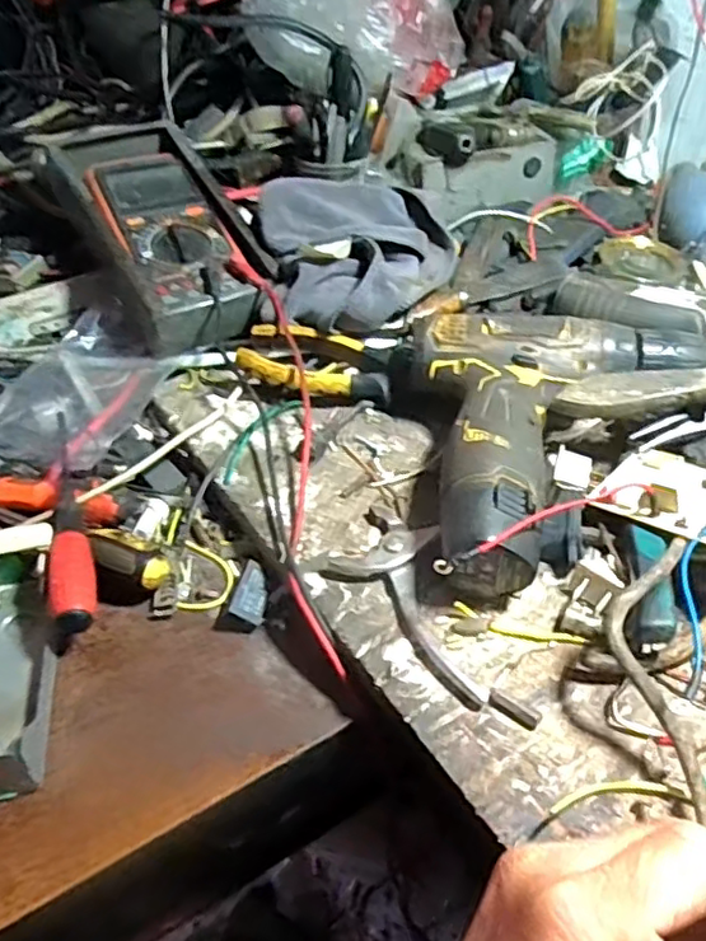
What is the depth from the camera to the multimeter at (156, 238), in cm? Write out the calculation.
Opposite edges: (79, 131), (230, 343)
Physical size across the line of sight ≈ 20.1 cm
Size in the image = sqrt((230 - 79)^2 + (343 - 131)^2) = 260 px
Focal length ≈ 750 px
Depth = focal length * physical size / size in the image = 750 * 20.1 / 260 = 58.0 cm
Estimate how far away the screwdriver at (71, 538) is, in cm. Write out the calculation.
Opposite edges: (66, 448), (77, 636)
Physical size across the line of sight ≈ 11.1 cm
Size in the image = sqrt((77 - 66)^2 + (636 - 448)^2) = 188 px
Depth = focal length * physical size / size in the image = 750 * 11.1 / 188 = 44.3 cm
